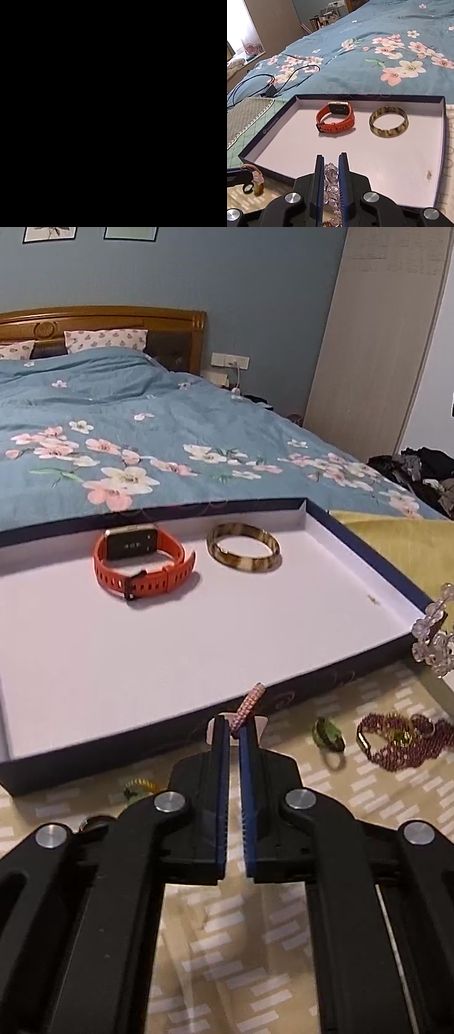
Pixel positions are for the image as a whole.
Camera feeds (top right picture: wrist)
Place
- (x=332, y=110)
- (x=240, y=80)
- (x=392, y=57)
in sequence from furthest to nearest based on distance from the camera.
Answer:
(x=240, y=80) > (x=392, y=57) > (x=332, y=110)

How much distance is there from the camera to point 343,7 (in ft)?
7.687

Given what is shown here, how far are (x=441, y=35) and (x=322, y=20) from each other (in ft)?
6.402

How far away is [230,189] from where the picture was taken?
273mm

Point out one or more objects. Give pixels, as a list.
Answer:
- clear bead bracelet (332, 186)

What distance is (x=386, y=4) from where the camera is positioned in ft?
5.351

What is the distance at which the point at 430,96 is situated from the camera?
0.287 metres

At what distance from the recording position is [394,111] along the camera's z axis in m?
0.323

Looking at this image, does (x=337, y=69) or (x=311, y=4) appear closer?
(x=337, y=69)

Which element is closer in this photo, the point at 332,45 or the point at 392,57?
the point at 392,57

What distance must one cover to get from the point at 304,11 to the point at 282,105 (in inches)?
107.93

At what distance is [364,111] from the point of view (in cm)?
35.0

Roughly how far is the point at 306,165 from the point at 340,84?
354 millimetres

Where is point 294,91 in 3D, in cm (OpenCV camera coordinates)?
(-15.7, -7.6, 66.1)

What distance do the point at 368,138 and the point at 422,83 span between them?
0.292 metres

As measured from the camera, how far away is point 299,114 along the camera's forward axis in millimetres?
406

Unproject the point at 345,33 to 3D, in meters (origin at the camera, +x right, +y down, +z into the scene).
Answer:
(0.032, -0.473, 1.094)

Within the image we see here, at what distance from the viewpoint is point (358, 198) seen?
8.5cm
